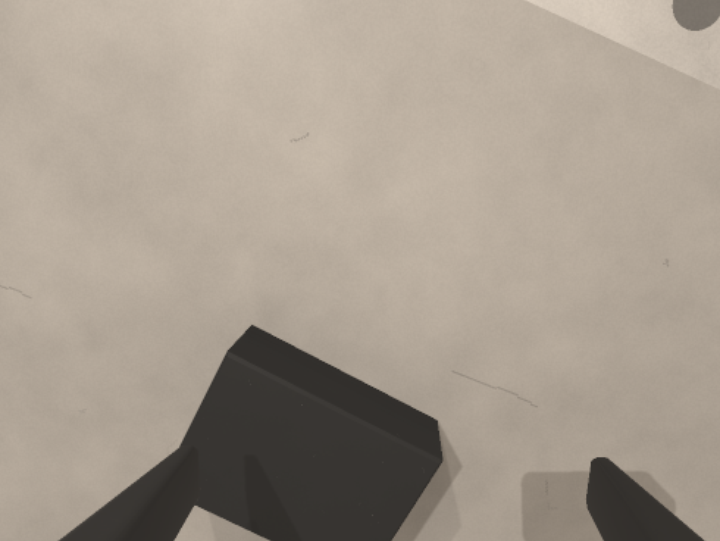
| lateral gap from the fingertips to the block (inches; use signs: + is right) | -1 |
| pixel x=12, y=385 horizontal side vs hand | left |
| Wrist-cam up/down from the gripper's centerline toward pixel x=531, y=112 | up |
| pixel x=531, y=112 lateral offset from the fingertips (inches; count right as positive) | 2 |
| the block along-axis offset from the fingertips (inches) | 1 |
